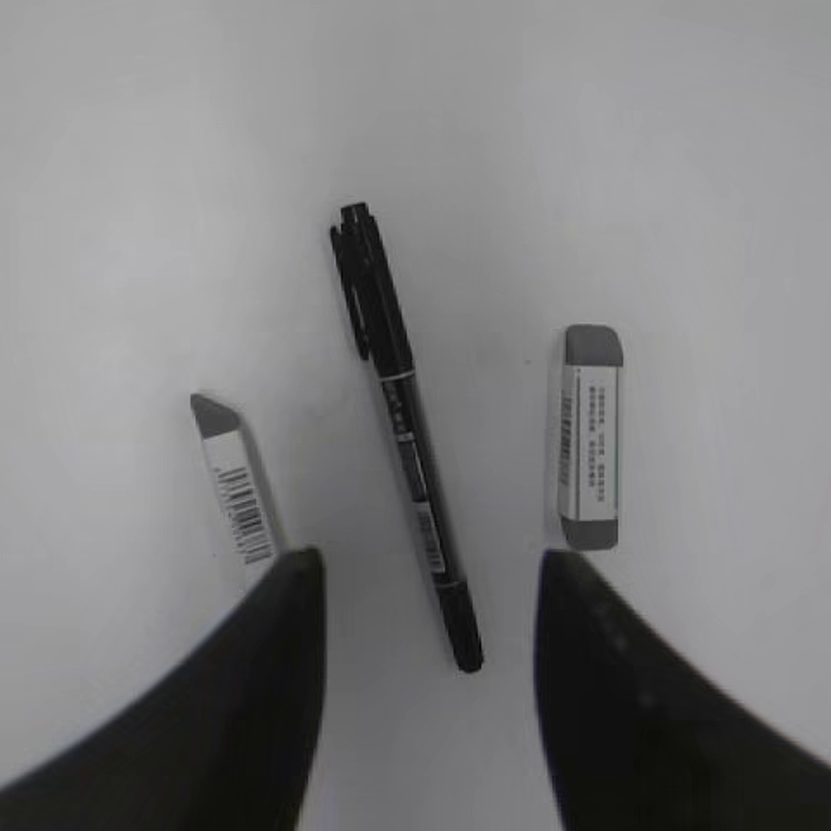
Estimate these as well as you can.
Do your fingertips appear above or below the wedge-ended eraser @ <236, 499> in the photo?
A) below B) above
A)
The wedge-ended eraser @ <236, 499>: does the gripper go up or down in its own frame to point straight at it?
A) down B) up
A)
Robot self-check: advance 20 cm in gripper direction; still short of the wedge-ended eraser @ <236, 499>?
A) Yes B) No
B)
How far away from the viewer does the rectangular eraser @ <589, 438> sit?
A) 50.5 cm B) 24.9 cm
B)
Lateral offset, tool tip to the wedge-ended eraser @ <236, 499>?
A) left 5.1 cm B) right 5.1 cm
A)
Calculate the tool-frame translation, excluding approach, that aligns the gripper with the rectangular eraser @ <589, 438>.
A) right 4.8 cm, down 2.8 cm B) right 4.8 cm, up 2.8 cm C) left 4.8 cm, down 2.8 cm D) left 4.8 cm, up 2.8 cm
A)
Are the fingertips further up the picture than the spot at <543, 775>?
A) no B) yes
B)
